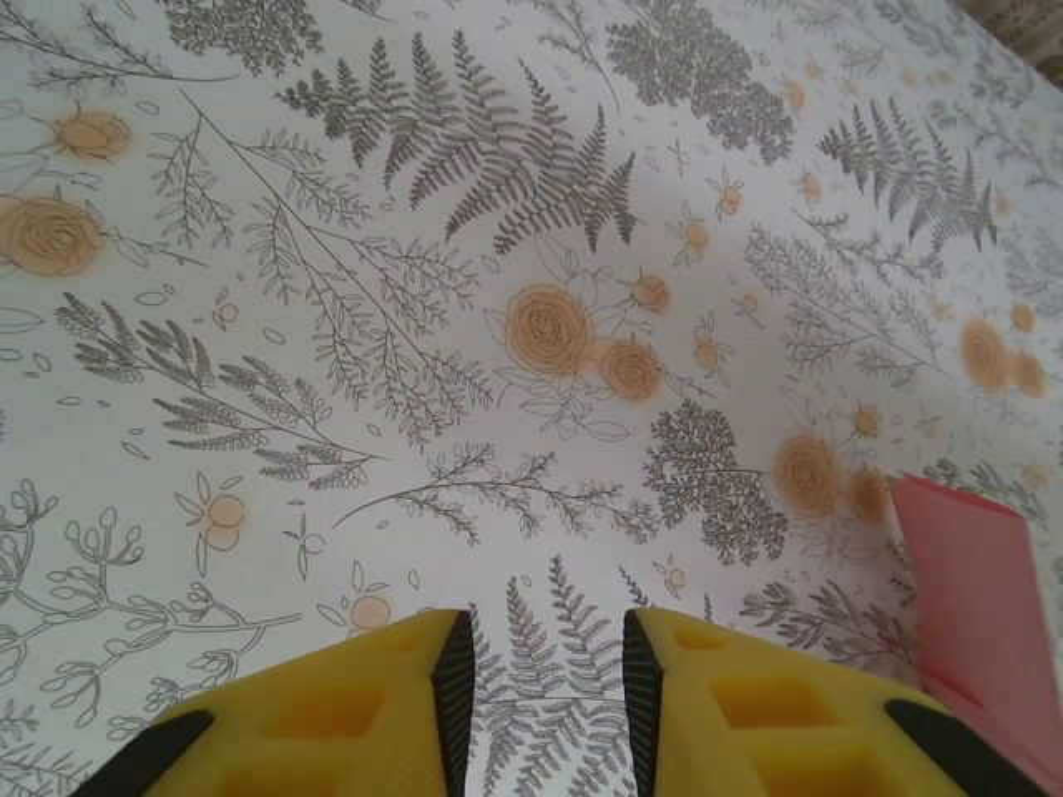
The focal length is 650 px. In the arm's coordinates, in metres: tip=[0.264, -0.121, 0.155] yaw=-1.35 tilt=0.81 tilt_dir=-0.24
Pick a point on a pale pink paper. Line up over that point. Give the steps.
Pale pink paper: at (984, 638)
Going straight down, the gripper lands at: (366, 599)
Offset right in the picture ~ 0.249 m
Offset up in the picture ~ -0.021 m
Picture right, in the arm's axes = (cos(yaw), sin(yaw)) = (cos(-1.35), sin(-1.35)) = (0.219, -0.976)
Picture up, in the arm's axes = (-sin(yaw), cos(yaw)) = (0.976, 0.219)
Move = offset right * picture right + offset up * picture up = 0.249 * (0.219, -0.976) + (-0.021) * (0.976, 0.219) = (0.034, -0.248) m
Target = tip + move = (0.264, -0.121) + (0.034, -0.248) = (0.298, -0.369) m
Length of the move = sqrt(0.034**2 + (-0.248)**2) = 0.250 m
Lined up already (within 0.02 m)? 0.250 >= 0.02, so no
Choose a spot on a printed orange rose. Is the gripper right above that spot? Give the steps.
Printed orange rose: at (548, 324)
Going straight down, the gripper lands at: (366, 599)
Offset right in the picture ~ 0.068 m
Offset up in the picture ~ 0.109 m
Picture right, in the arm's axes = (cos(yaw), sin(yaw)) = (cos(-1.35), sin(-1.35)) = (0.219, -0.976)
Picture up, in the arm's axes = (-sin(yaw), cos(yaw)) = (0.976, 0.219)
Move = offset right * picture right + offset up * picture up = 0.068 * (0.219, -0.976) + 0.109 * (0.976, 0.219) = (0.121, -0.042) m
Target = tip + move = (0.264, -0.121) + (0.121, -0.042) = (0.385, -0.163) m
Length of the move = sqrt(0.121**2 + (-0.042)**2) = 0.128 m
Lined up (within 0.02 m)? 0.128 >= 0.02, so no
